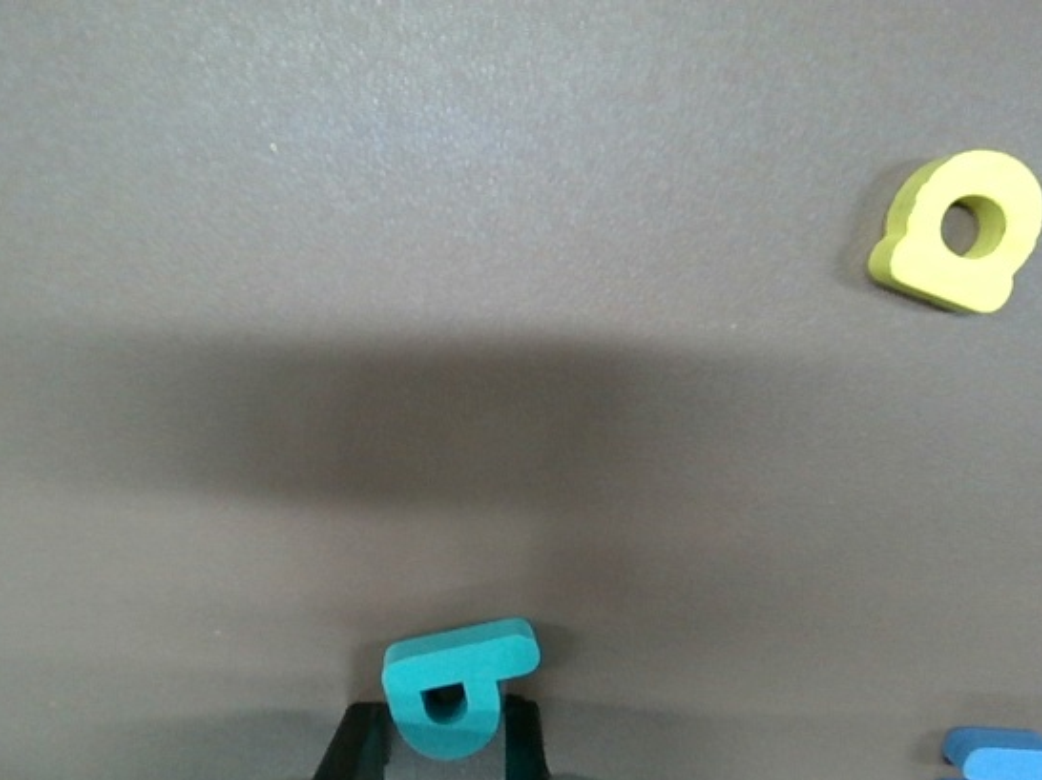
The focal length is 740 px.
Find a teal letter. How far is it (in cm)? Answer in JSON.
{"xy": [458, 683], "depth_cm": 15.1}
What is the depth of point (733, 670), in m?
0.15
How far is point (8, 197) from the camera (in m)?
0.12
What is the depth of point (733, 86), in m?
0.12
